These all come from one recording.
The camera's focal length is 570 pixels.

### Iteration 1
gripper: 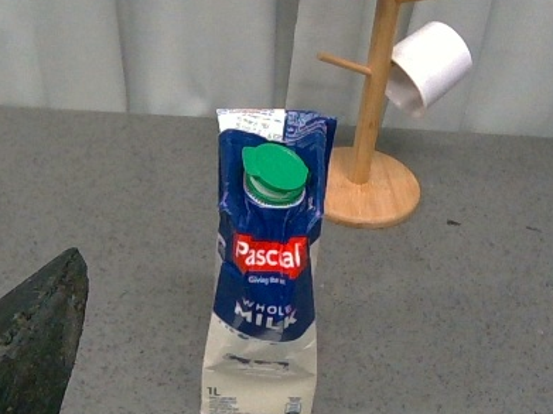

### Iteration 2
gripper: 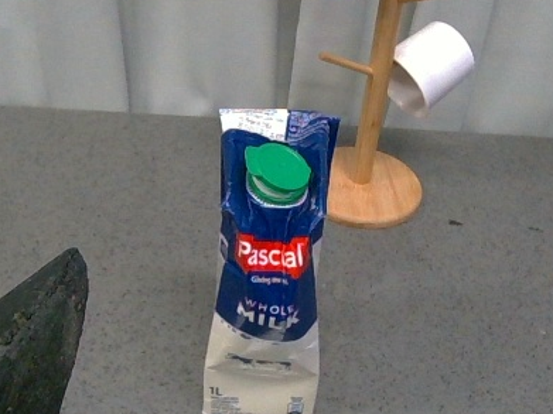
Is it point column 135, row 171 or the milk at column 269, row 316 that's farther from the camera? point column 135, row 171
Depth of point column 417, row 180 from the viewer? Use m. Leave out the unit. 0.627
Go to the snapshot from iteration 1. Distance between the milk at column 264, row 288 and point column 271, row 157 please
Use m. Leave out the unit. 0.066
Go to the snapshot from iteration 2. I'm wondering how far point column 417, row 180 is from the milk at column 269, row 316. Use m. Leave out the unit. 0.380
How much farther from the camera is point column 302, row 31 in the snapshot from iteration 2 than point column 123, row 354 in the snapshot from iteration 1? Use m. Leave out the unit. 0.196
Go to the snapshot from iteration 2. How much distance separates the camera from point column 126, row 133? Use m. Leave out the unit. 0.668
